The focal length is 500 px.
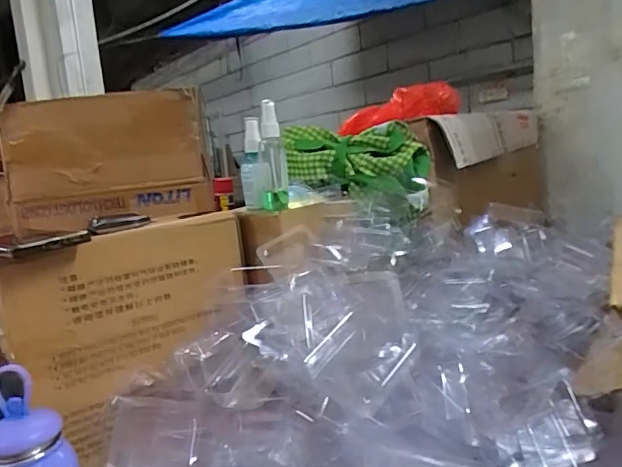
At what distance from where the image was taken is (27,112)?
0.745 m

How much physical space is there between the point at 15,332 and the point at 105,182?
1.222 ft

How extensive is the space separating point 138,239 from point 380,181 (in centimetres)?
33.3

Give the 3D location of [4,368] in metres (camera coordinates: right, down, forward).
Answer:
(-0.241, 0.106, 0.377)

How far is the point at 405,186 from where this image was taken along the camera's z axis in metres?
0.668

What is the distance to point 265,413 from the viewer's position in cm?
49.7

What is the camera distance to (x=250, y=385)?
509 mm

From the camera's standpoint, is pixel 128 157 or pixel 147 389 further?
pixel 128 157

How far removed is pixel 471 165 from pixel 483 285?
12.13 inches

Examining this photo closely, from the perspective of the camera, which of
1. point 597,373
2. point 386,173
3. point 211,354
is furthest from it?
point 386,173

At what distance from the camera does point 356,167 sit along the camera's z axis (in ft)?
2.325

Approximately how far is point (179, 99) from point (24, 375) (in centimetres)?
53.6

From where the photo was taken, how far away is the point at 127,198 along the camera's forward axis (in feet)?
2.661

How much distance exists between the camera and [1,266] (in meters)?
0.477

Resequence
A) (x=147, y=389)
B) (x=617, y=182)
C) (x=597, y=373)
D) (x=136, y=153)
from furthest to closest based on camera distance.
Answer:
(x=617, y=182) → (x=136, y=153) → (x=147, y=389) → (x=597, y=373)

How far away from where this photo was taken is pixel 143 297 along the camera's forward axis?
0.571 metres

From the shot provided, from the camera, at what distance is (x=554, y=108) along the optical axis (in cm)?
97.7

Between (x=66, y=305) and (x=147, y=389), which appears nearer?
(x=66, y=305)

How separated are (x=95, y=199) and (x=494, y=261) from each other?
0.618 metres

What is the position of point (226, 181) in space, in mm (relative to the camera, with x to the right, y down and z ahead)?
(-326, -200, 1902)

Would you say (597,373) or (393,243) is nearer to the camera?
(597,373)

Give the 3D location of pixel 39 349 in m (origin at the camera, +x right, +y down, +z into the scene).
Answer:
(-0.282, 0.120, 0.500)

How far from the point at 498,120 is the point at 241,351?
2.009ft
